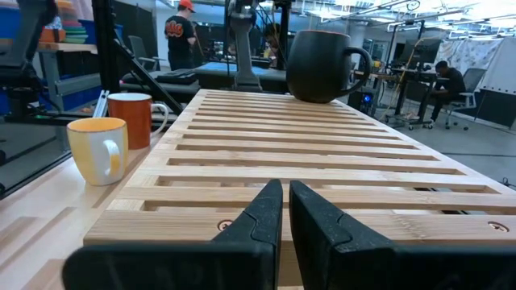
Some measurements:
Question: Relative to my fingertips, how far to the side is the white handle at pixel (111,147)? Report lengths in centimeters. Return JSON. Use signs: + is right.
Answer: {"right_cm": -25.7}

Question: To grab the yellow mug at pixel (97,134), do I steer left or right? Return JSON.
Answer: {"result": "left"}

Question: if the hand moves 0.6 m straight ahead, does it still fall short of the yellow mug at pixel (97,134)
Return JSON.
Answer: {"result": false}

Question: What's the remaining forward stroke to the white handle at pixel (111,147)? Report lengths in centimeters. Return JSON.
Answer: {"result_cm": 30.2}

